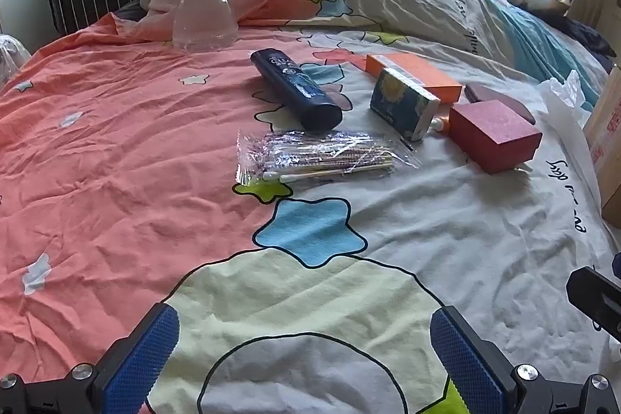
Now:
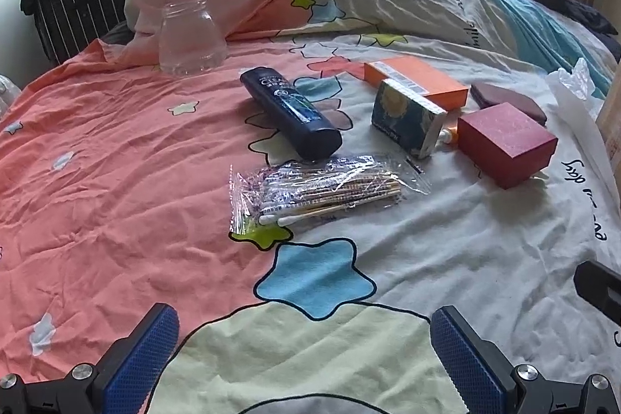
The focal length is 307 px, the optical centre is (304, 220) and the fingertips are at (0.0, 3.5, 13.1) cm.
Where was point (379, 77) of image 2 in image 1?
[380, 67]
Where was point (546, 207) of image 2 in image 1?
[528, 195]
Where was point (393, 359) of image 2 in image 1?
[381, 309]
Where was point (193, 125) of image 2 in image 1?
[203, 94]
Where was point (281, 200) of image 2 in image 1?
[284, 160]
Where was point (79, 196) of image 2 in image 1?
[86, 150]
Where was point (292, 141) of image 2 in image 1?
[296, 113]
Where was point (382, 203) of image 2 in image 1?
[375, 172]
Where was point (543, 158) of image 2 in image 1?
[527, 150]
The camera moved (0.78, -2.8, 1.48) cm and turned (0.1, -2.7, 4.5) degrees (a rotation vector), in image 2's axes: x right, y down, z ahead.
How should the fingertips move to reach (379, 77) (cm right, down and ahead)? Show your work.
Same point in image 1: (380, 67)
Lens distortion: too large to triangulate
Depth ≈ 30.2 cm
Right of the camera ≈ 8.2 cm
Down from the camera ≈ -15.6 cm
From the fingertips = (right, down, depth) − fingertips = (8.2, -15.6, 30.2) − (0.0, 3.5, 13.1) = (8.2, -19.1, 17.1) cm
Between the fingers? no
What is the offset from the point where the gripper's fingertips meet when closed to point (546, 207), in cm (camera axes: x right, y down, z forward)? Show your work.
Same point in image 1: (528, 195)
Lens distortion: too large to triangulate
Depth ≈ 20.0 cm
Right of the camera ≈ 20.5 cm
Down from the camera ≈ -1.1 cm
From the fingertips = (right, down, depth) − fingertips = (20.5, -1.1, 20.0) − (0.0, 3.5, 13.1) = (20.5, -4.6, 6.9) cm
Between the fingers? no
